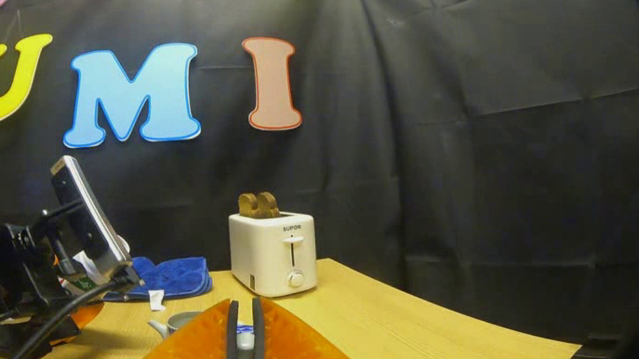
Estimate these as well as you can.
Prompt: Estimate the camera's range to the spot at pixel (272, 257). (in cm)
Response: 48.5 cm

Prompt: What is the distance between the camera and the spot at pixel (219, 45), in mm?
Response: 747 mm

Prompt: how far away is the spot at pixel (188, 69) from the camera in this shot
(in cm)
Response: 69.3 cm

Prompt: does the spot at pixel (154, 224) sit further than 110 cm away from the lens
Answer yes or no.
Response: no

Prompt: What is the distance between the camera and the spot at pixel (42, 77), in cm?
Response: 49.8 cm

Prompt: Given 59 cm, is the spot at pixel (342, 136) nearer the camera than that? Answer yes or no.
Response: no

